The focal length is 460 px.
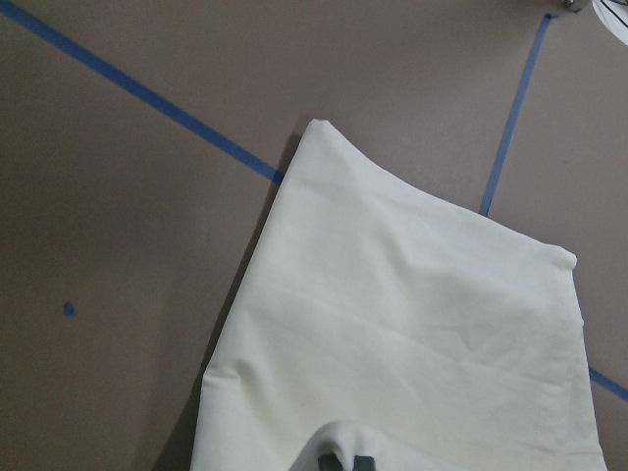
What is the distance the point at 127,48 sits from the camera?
12.74 inches

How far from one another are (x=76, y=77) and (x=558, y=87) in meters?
0.464

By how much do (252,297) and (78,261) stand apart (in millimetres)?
111

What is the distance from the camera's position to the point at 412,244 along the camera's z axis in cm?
37.3

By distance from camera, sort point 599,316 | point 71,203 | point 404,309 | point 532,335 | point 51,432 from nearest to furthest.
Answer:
1. point 51,432
2. point 71,203
3. point 404,309
4. point 532,335
5. point 599,316

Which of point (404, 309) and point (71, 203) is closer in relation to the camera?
point (71, 203)

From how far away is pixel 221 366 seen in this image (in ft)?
0.973

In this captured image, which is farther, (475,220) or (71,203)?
(475,220)

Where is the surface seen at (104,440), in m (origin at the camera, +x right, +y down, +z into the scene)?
(-0.121, 0.117, 0.263)

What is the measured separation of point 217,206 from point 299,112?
0.345 ft

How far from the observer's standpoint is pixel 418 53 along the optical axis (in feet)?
1.398

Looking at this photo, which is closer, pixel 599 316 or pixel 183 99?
pixel 183 99

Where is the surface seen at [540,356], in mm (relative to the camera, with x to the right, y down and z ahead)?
(193, 101, 390)

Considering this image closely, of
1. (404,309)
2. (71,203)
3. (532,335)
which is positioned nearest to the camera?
(71,203)

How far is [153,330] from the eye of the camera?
28.8 centimetres

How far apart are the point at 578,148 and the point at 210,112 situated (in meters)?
0.382

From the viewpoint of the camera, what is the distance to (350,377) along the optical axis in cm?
32.6

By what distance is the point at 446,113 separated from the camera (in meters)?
0.421

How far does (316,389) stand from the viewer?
12.41 inches

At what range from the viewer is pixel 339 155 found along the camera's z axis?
367 mm

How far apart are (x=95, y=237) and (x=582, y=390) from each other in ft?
1.337

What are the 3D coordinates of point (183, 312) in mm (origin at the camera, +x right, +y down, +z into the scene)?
(-85, 48, 297)

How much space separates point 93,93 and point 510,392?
0.386 metres
